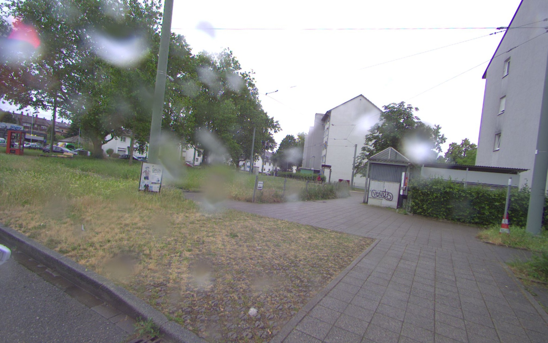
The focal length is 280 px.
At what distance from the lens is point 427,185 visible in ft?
40.3

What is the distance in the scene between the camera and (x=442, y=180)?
1218 cm

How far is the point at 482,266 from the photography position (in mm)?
5598

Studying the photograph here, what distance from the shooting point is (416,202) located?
12431 millimetres

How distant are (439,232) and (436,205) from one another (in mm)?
3626

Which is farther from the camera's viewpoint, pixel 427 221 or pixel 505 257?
pixel 427 221

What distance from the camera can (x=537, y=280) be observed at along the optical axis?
16.7ft

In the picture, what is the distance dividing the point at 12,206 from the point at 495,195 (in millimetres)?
15126

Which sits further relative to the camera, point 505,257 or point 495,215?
point 495,215

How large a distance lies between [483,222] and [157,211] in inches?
478

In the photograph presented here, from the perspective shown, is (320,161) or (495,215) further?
(320,161)

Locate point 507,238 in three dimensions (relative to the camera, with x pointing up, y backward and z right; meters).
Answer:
(-1.61, -7.92, 6.52)

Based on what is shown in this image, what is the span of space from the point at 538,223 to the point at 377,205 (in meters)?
7.96

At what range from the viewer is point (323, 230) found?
7.60 m

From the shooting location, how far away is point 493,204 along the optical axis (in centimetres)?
1106

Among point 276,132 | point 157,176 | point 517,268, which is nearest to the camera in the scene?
point 517,268

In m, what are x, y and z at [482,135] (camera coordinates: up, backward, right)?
(3.52, -23.34, 17.21)

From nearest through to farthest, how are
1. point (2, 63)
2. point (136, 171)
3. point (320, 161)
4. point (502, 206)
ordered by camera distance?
point (502, 206) < point (136, 171) < point (2, 63) < point (320, 161)

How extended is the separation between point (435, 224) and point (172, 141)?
127ft

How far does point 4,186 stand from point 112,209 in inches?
102

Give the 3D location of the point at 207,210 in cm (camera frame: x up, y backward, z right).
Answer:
(-91, -857, -206)

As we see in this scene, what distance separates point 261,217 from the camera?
27.9 feet

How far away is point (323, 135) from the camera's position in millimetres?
63365
